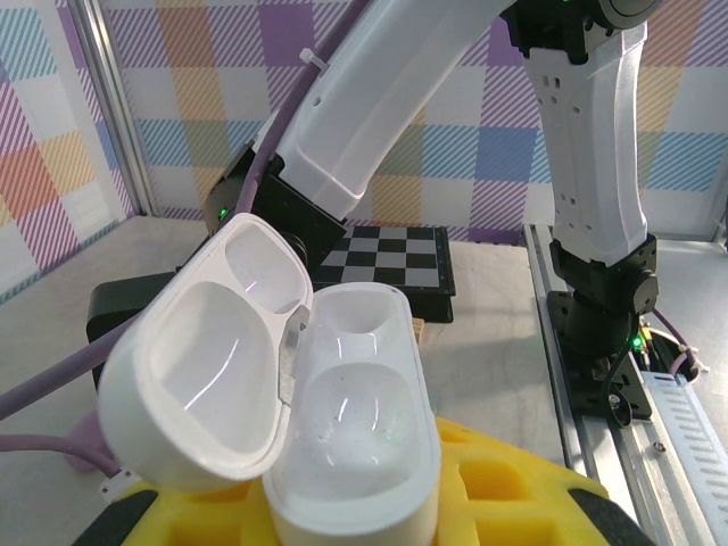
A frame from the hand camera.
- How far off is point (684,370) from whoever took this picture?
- 46.4 cm.
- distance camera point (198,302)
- 6.2 cm.
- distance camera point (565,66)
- 28.8 cm.
